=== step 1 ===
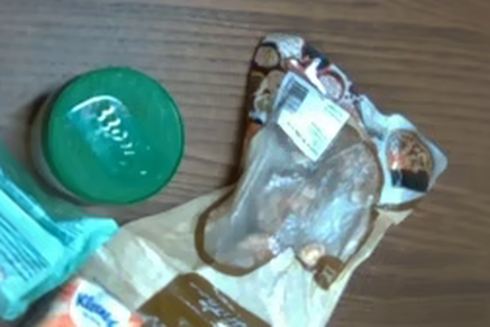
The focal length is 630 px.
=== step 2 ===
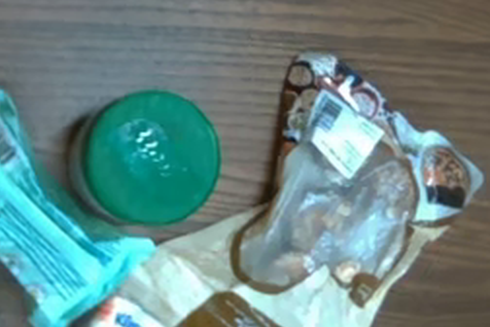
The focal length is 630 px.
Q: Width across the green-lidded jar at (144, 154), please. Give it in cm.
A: ~6.9cm
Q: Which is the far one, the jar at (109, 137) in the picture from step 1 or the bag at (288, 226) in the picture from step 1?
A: The bag
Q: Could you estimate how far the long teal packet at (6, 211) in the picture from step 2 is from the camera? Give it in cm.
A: ~32.8cm
